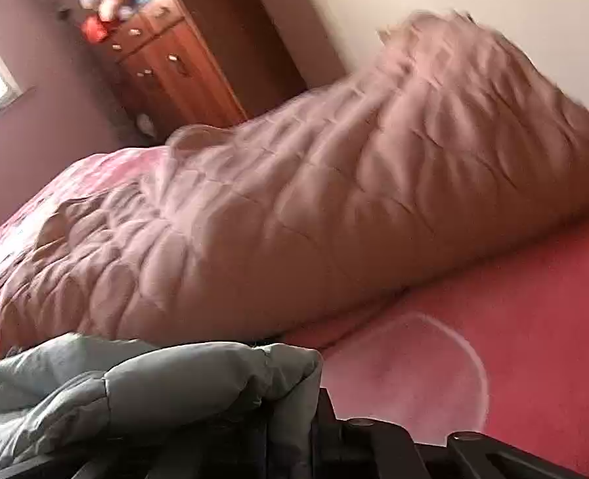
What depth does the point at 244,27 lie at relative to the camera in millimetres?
1858

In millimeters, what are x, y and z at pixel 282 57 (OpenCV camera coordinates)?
(-54, -776, 1963)

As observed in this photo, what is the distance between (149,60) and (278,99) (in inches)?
23.65

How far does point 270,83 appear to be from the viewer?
77.31 inches

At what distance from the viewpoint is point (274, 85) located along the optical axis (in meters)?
1.98

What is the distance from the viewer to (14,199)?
232.7cm

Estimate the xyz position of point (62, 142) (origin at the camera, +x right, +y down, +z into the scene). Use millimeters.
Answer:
(-1284, -573, 2455)

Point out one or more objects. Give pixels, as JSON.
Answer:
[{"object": "pink quilted garment", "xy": [317, 195]}]

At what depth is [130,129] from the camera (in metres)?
2.59

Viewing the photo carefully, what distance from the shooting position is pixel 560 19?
0.96 m

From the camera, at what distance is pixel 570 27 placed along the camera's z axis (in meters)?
0.95

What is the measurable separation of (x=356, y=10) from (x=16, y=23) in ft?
6.52

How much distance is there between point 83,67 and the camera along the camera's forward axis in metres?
2.45
